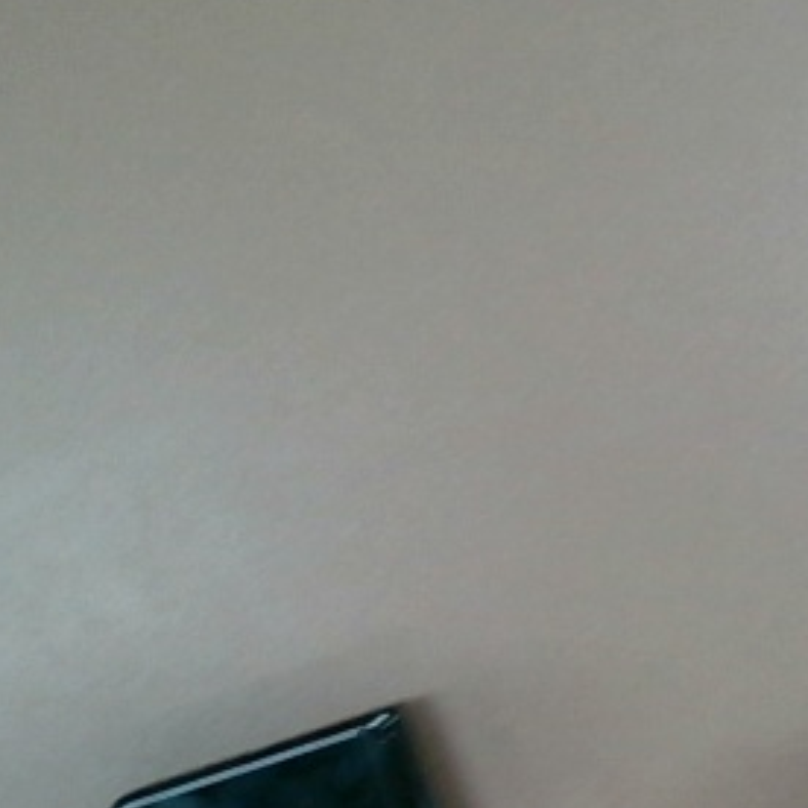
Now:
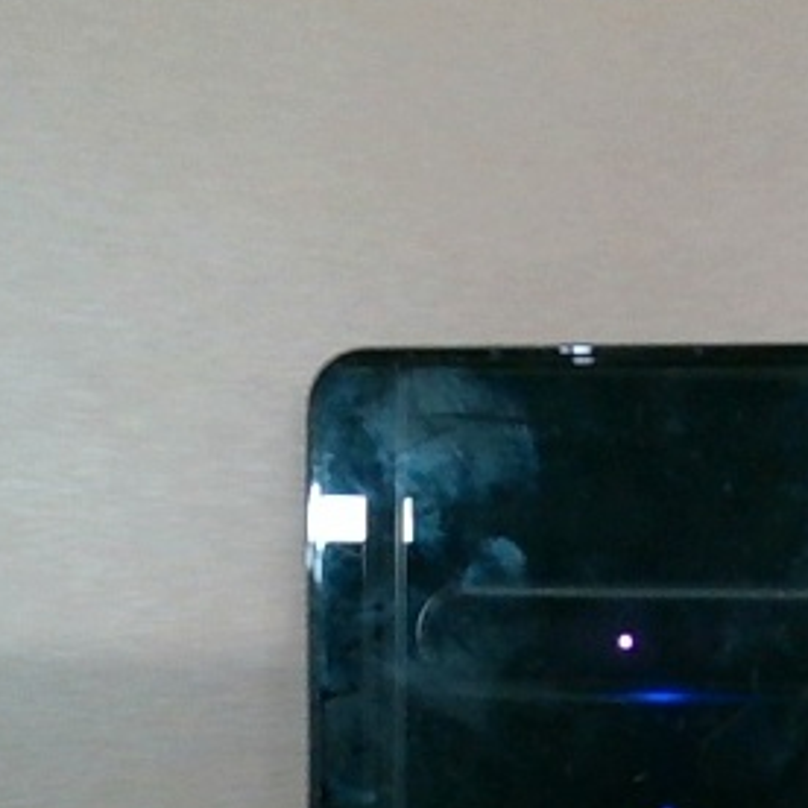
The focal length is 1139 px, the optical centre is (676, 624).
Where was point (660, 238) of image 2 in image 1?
[256, 671]
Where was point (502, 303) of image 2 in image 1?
[187, 733]
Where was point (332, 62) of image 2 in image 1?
[47, 635]
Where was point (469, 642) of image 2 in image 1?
out of view
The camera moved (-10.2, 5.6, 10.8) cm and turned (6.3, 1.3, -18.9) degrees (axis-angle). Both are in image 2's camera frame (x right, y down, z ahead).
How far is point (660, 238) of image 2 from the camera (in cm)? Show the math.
Same point in image 1: (256, 671)
Lens distortion: small
Without the rotation = (256, 671) rotated by (-6.3, -1.3, 18.9) degrees = (212, 651)
Disparity in x = 212 − 660 = -448 px
Pixels from centre = 212 − 676 = -464 px
Depth = (focal length × move right − pixels from centre × move ahead) ÷ disparity = (1139 × (-10.2) − (-464) × 10.8) ÷ (-448) = (-11617.8 − (-5011.2)) ÷ (-448) = -6606.6 ÷ (-448) = 14.7 cm
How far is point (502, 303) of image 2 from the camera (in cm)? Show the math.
Same point in image 1: (187, 733)
Lens distortion: small
Without the rotation = (187, 733) rotated by (-6.3, -1.3, 18.9) degrees = (122, 688)
Disparity in y = 688 − 303 = 385 px
Pixels from centre = 688 − 624 = 64 px
Depth = (focal length × move down − pixels from centre × move ahead) ÷ disparity = (1139 × 5.6 − 64 × 10.8) ÷ 385 = (6378.4 − 691.2) ÷ 385 = 5687.2 ÷ 385 = 14.8 cm
